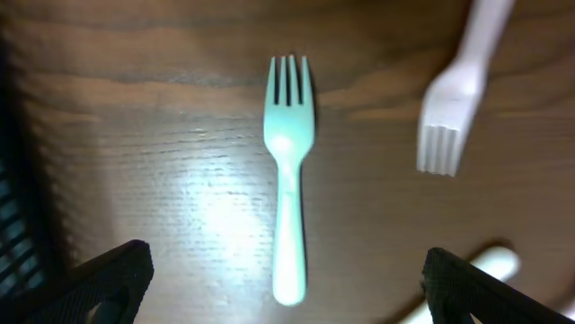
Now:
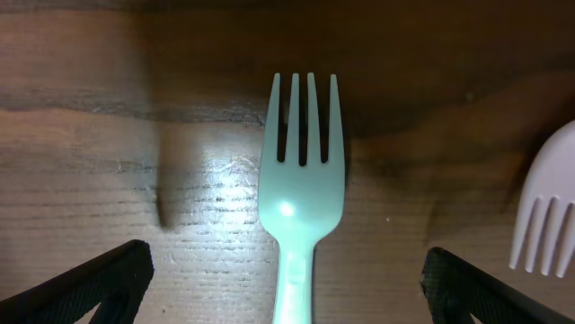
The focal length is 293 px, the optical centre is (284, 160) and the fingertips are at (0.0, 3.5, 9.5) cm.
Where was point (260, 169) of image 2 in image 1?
[264, 110]
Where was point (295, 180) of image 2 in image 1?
[285, 115]
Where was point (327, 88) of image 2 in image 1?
[300, 65]
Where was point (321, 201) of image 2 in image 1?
[300, 127]
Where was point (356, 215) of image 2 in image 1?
[325, 145]
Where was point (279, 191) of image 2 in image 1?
[276, 122]
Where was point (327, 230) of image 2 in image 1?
[305, 147]
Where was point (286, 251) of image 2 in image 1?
[281, 163]
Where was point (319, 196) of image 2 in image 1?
[299, 126]
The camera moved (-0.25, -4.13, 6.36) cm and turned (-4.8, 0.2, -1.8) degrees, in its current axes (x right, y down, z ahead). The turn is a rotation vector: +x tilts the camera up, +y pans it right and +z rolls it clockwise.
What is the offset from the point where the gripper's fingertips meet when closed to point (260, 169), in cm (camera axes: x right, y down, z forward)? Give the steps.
Match in image 1: (264, 110)
Lens distortion: small
With the camera's turn undone = (264, 110) rotated by (4.8, -0.2, 1.8) degrees = (265, 84)
Disparity in y = 84 - 169 = -85 px
Pixels from centre = 84 - 160 = -76 px
Depth = (focal length × move down - pixels from centre × move ahead) / disparity = (293 × (-4.13) - (-76) × 6.36) / (-85) = (-1210.09 - (-483.36)) / (-85) = -726.73 / (-85) = 8.5 cm
Right of the camera = (x - centre x) × depth / focal length = (260 - 284) × 8.5 / 293 = -0.7 cm
Down from the camera = (y - centre y) × depth / focal length = (169 - 160) × 8.5 / 293 = 0.3 cm
From the fingertips = (right, down, depth) - fingertips = (-0.7, 0.3, 8.5) - (0.0, 3.5, 9.5) = (-0.7, -3.2, -1.0) cm
Between the fingers? no
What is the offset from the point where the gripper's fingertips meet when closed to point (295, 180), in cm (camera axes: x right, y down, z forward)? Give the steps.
Match in image 1: (285, 115)
Lens distortion: small
With the camera's turn undone = (285, 115) rotated by (4.8, -0.2, 1.8) degrees = (286, 90)
Disparity in y = 90 - 180 = -90 px
Pixels from centre = 90 - 160 = -70 px
Depth = (focal length × move down - pixels from centre × move ahead) / disparity = (293 × (-4.13) - (-70) × 6.36) / (-90) = (-1210.09 - (-445.2)) / (-90) = -764.89 / (-90) = 8.5 cm
Right of the camera = (x - centre x) × depth / focal length = (295 - 284) × 8.5 / 293 = 0.3 cm
Down from the camera = (y - centre y) × depth / focal length = (180 - 160) × 8.5 / 293 = 0.6 cm
From the fingertips = (right, down, depth) - fingertips = (0.3, 0.6, 8.5) - (0.0, 3.5, 9.5) = (0.3, -2.9, -1.0) cm
Between the fingers? no
